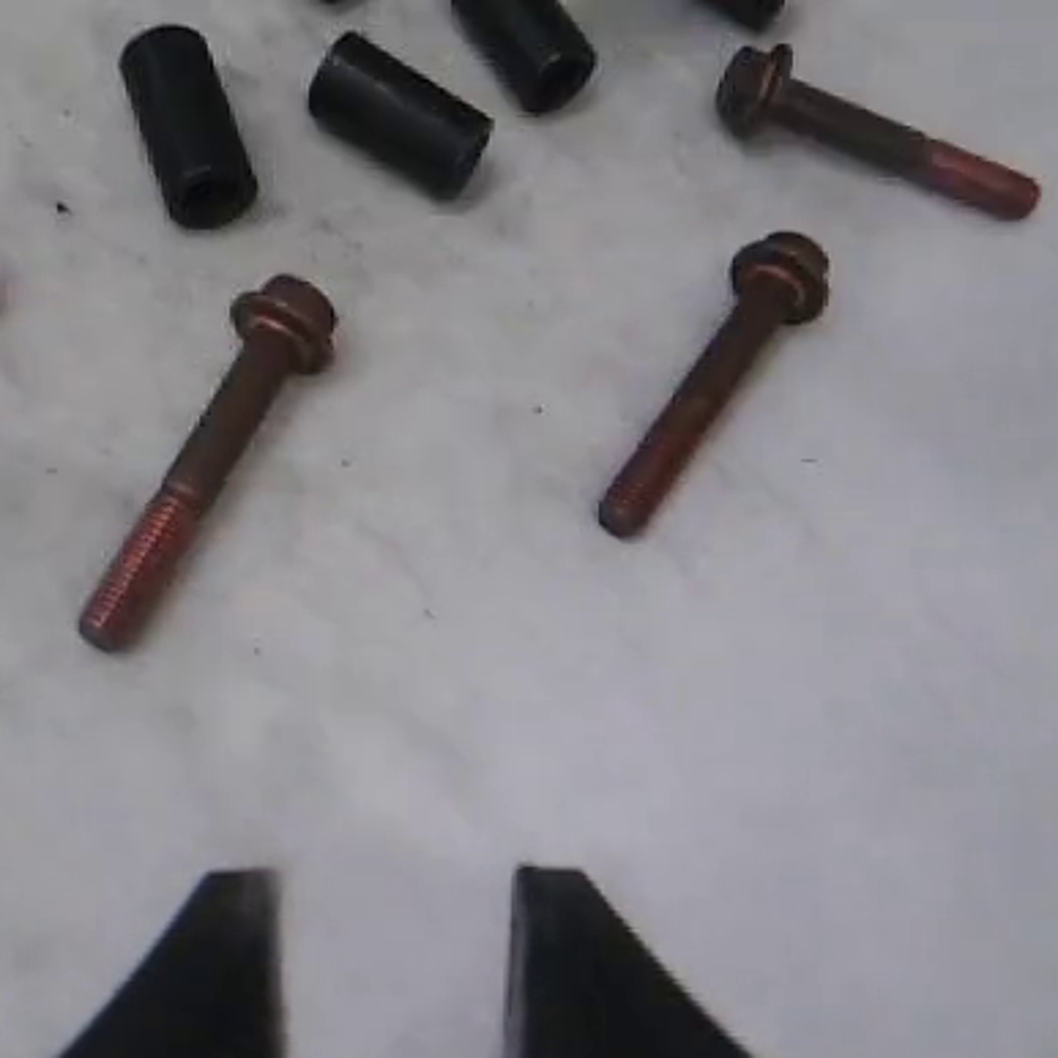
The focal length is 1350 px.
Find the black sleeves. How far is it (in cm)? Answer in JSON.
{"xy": [190, 124], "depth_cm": 25.3}
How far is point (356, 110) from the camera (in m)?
0.27
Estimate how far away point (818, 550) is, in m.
0.26
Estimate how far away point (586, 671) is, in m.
0.24
